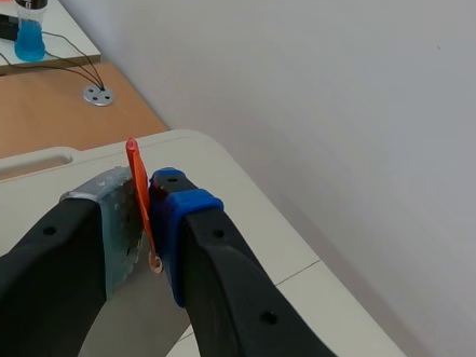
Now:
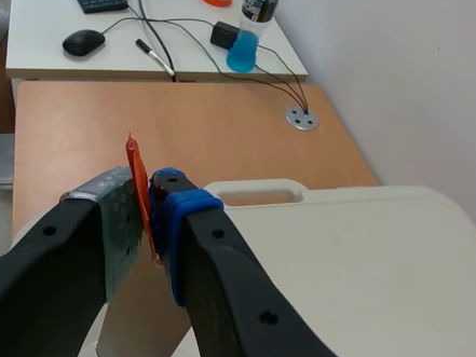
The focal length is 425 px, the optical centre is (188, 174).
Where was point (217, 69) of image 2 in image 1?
[6, 62]
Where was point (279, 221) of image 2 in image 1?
[51, 183]
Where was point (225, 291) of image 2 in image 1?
on the gripper
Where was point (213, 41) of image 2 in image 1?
out of view
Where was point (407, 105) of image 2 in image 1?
[180, 65]
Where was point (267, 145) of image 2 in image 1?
[67, 125]
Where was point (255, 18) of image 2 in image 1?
[29, 6]
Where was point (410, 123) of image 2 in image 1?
[186, 81]
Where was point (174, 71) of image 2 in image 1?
out of view
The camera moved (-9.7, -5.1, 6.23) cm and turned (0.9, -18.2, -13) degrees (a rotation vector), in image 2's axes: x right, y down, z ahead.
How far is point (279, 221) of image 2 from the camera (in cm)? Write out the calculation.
Match in image 1: (51, 183)
Lens distortion: small
With the camera's turn undone = (51, 183) rotated by (-0.9, 18.2, 13) degrees = (190, 174)
Shift in x = 190 - 279 = -89 px
Pixels from centre = 190 - 188 = 2 px
Depth = (focal length × move right - pixels from centre × move ahead) / shift = (425 × (-9.7) - 2 × 6.23) / (-89) = (-4122.5 - 12.46) / (-89) = -4134.96 / (-89) = 46.5 cm
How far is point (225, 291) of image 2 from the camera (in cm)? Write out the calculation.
Match in image 1: it moves with the camera, so can't triangulate
Estimated depth ≈ 7.2 cm
